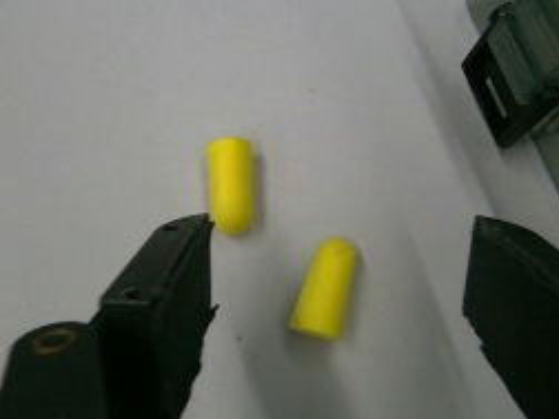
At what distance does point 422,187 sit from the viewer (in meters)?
0.13

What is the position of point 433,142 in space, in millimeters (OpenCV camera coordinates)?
(43, -19, 134)

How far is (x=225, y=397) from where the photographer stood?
11.7cm

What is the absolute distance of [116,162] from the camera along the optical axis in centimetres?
13.9

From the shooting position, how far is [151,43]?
0.15 meters

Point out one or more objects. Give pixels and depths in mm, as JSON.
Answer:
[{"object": "black latch", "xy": [502, 85], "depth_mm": 121}]

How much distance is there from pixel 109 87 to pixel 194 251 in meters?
0.09

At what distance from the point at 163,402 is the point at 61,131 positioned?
0.10m

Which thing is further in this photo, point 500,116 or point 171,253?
point 500,116

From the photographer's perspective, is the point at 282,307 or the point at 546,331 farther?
the point at 282,307

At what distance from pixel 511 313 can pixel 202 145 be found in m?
0.09

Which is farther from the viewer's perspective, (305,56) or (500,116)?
(305,56)

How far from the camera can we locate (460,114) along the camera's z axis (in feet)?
0.45

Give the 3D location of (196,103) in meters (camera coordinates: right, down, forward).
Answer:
(-0.024, -0.031, 0.143)

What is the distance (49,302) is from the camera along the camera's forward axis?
0.13 metres

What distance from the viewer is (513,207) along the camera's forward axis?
0.415ft

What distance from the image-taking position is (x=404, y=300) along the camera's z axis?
0.12m
